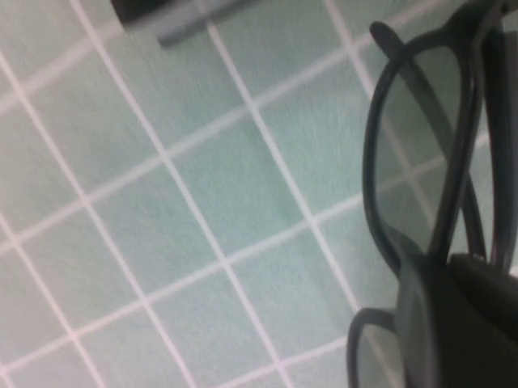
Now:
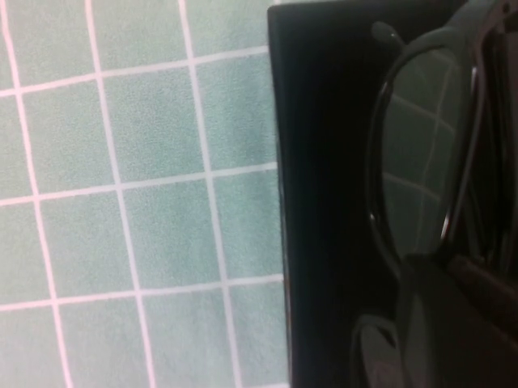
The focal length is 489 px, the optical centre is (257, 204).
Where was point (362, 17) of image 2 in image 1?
out of view
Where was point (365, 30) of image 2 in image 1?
out of view
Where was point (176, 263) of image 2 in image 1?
out of view
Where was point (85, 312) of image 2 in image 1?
out of view
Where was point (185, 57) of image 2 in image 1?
out of view
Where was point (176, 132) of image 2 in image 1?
out of view
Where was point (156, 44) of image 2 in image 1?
out of view
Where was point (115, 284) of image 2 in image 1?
out of view
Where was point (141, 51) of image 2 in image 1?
out of view
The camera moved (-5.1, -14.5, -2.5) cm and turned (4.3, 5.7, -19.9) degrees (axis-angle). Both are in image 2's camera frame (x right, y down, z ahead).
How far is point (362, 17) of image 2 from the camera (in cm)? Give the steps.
Same point in image 1: out of view, so can't triangulate
Estimated depth ≈ 18.2 cm
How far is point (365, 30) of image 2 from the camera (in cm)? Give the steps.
Same point in image 1: out of view, so can't triangulate
Estimated depth ≈ 18.3 cm
